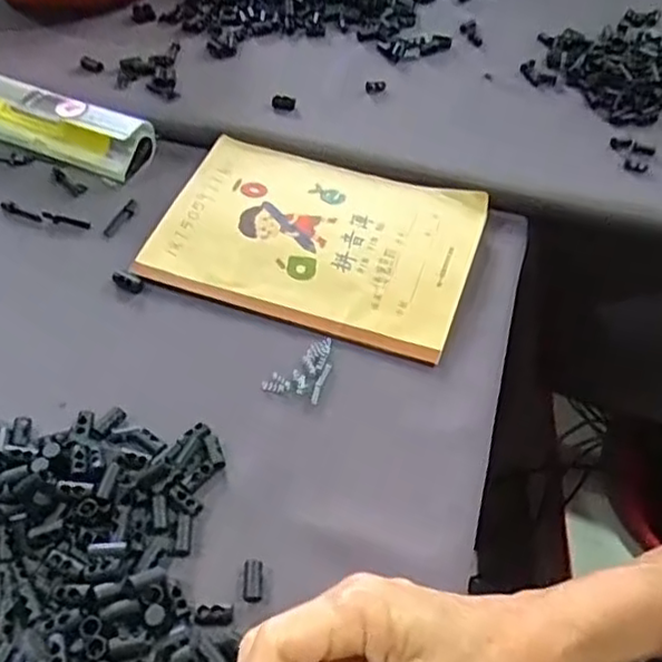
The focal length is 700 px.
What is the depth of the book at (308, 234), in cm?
47.2
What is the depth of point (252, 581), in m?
0.334
